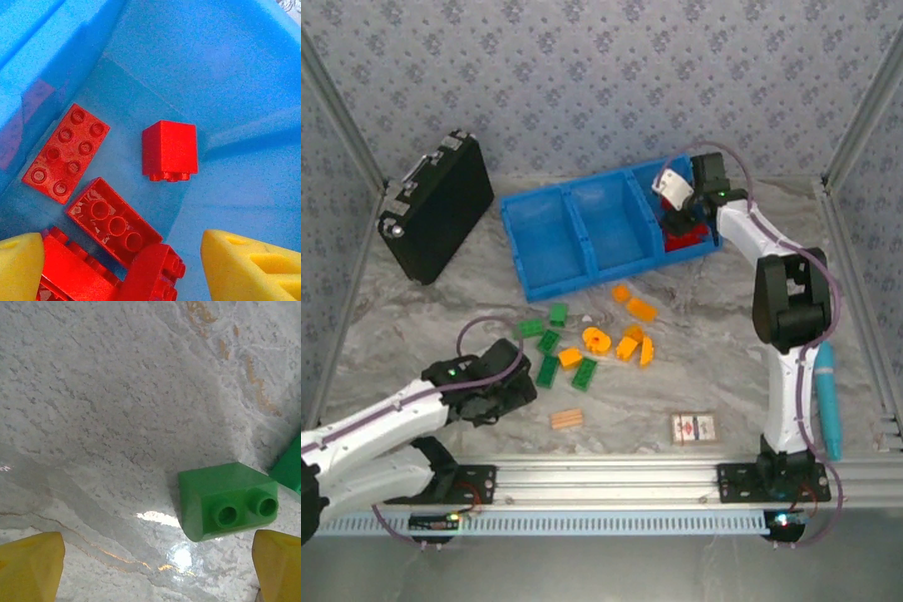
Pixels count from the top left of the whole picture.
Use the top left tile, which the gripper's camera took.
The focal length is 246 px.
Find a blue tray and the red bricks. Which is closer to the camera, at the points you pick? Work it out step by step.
Blue tray: at (219, 56), depth ≈ 15.8 cm
Red bricks: at (169, 151), depth ≈ 18.3 cm
Depths: 15.8 < 18.3
Closer: blue tray
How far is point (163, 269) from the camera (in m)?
0.141
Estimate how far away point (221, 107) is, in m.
0.194
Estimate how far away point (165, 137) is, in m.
0.184
